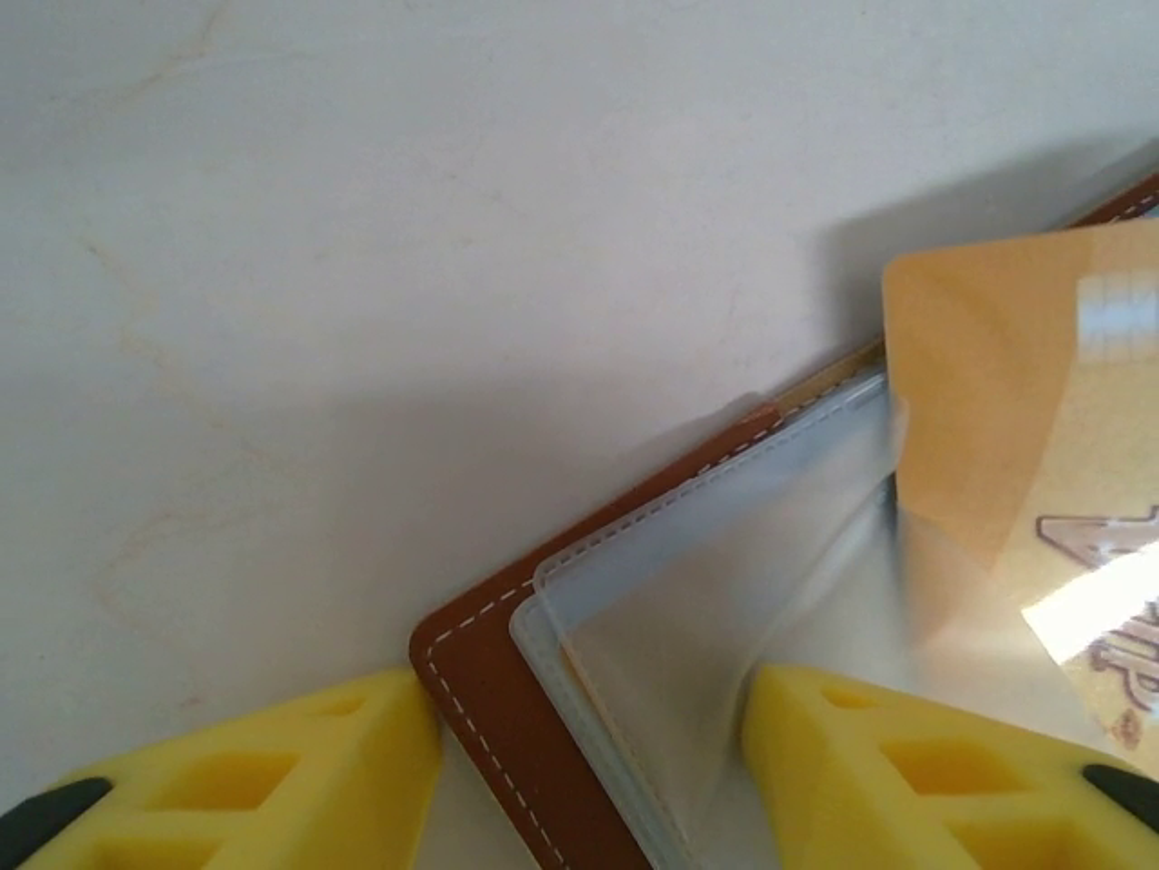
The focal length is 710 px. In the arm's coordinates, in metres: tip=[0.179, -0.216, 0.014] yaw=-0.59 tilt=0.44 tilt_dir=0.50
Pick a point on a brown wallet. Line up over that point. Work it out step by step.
Brown wallet: pixel (468, 662)
Going straight down, the gripper lands at: (592, 699)
Error right in the picture ~ -0.016 m
Error up in the picture ~ 0.007 m
Picture right, in the arm's axes = (cos(yaw), sin(yaw)) = (cos(-0.59), sin(-0.59)) = (0.831, -0.556)
Picture up, in the arm's axes = (-sin(yaw), cos(yaw)) = (0.556, 0.831)
Move = error right * picture right + error up * picture up = -0.016 * (0.831, -0.556) + 0.007 * (0.556, 0.831) = (-0.009, 0.015) m
Target = tip + move = (0.179, -0.216) + (-0.009, 0.015) = (0.170, -0.201) m
Length of the move = sqrt((-0.009)**2 + 0.015**2) = 0.017 m
Lined up before the move (within 0.02 m)? 0.017 < 0.02, so yes
